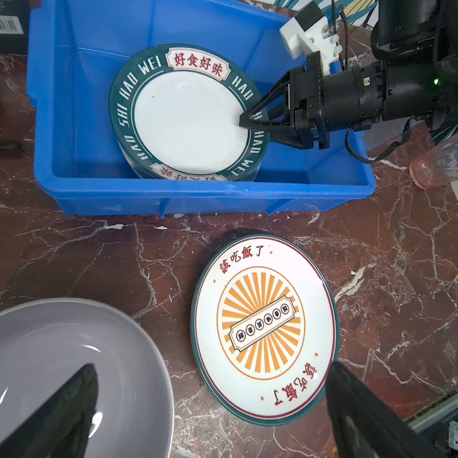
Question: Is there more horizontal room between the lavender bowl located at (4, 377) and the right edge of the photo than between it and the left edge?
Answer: Yes.

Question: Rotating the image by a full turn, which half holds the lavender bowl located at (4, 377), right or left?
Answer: Left.

